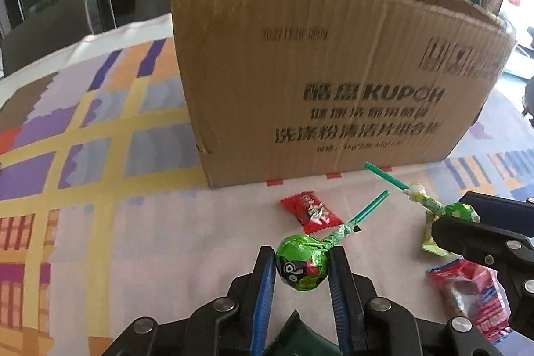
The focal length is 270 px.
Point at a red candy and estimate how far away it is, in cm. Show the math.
Location: (308, 209)
Opposite edges: (299, 221), (322, 203)
Size in pixels = sqrt((322 - 299)**2 + (221 - 203)**2) = 29 px
True size ~ 2.1 cm
Depth = focal length * true size / size in pixels = 270 * 2.1 / 29 = 19.6 cm
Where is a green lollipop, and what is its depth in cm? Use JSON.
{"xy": [303, 256], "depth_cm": 11.0}
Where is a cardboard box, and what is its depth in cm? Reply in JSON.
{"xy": [312, 66], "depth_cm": 13.2}
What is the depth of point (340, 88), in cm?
14.9
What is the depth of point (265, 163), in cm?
19.4
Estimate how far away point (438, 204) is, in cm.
14.0
